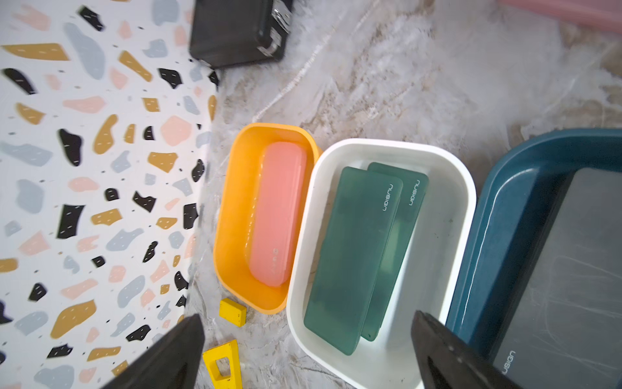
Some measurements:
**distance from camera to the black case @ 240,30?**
35 cm

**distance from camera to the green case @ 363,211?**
24 cm

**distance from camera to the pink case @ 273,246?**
35 cm

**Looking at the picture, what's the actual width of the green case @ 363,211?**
7 cm

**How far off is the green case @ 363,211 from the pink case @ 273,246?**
17 cm

